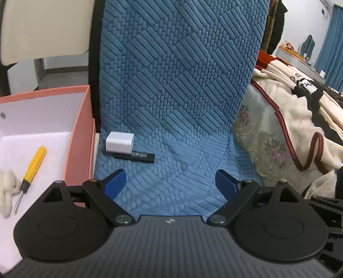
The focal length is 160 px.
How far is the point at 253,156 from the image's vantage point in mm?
358

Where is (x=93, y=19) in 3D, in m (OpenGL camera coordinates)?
(-0.141, 0.213, -0.212)

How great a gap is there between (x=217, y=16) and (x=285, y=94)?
24.5cm

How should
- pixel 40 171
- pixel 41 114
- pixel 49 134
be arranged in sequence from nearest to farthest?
pixel 40 171, pixel 41 114, pixel 49 134

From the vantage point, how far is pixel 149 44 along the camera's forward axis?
0.879 ft

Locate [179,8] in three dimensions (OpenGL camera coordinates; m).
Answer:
(0.017, 0.239, -0.231)

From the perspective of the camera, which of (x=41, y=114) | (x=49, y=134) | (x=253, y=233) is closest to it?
(x=253, y=233)

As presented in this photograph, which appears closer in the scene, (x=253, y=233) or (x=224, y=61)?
(x=253, y=233)

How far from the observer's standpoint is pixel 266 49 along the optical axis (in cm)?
120.5

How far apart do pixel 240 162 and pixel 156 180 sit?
0.688 ft

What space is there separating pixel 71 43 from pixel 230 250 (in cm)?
37.1

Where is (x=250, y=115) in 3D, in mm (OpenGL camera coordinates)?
(212, 54, -394)

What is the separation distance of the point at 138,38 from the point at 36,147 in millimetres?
323

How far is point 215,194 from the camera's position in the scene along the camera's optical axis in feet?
0.915

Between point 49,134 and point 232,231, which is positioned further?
point 49,134

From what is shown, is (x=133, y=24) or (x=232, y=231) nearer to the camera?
(x=232, y=231)

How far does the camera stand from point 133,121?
13.82 inches

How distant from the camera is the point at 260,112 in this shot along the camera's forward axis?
0.358 m

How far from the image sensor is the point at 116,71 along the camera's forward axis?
28.4 centimetres

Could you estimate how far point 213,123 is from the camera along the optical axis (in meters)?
0.405

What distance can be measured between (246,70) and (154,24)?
233mm

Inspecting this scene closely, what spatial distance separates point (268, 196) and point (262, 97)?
1.202 ft

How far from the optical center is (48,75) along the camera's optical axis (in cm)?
134.2
